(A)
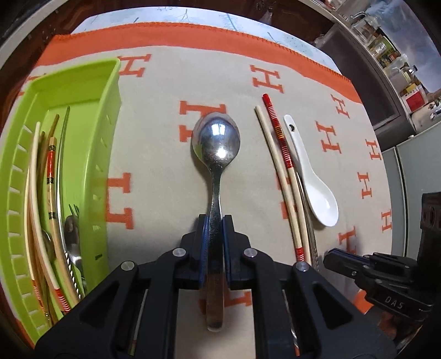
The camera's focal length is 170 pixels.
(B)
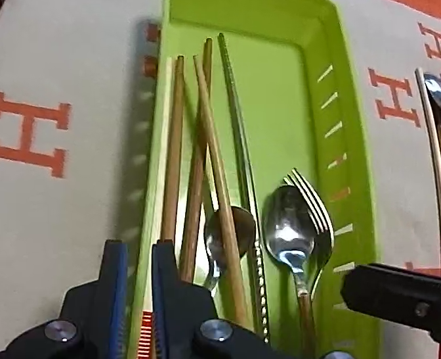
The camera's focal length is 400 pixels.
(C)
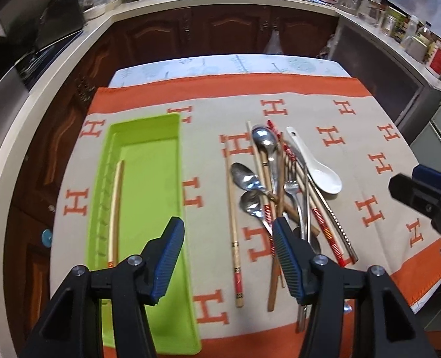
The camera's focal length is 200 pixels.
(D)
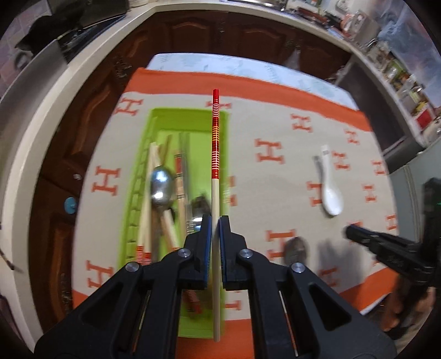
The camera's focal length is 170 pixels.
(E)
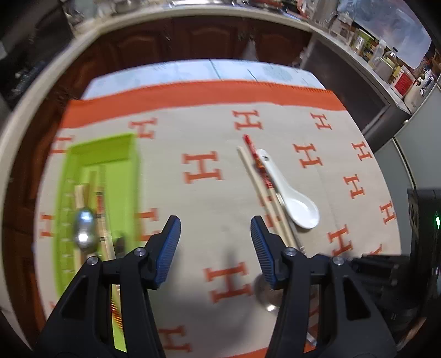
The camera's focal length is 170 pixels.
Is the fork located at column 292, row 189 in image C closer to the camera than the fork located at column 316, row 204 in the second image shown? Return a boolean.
False

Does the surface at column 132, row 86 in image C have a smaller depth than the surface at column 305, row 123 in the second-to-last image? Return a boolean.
False

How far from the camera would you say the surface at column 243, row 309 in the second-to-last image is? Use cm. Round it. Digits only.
17

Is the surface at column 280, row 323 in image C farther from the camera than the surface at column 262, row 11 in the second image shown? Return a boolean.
False

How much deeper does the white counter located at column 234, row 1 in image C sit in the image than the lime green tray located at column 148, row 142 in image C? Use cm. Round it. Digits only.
30

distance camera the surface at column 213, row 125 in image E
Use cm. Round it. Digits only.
26

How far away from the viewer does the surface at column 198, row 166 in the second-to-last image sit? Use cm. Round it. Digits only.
25

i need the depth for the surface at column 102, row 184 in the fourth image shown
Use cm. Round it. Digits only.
22

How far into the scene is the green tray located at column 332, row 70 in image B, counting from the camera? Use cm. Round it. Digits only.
25

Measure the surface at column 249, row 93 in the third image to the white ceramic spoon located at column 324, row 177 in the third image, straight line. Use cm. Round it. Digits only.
22

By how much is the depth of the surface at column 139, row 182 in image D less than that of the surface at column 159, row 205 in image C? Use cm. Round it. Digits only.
6

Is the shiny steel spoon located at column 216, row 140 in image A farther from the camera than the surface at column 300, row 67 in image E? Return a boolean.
False

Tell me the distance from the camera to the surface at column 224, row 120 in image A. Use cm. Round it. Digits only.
14

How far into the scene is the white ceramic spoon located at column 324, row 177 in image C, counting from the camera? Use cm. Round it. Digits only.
27

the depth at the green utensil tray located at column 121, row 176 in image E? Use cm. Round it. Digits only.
21

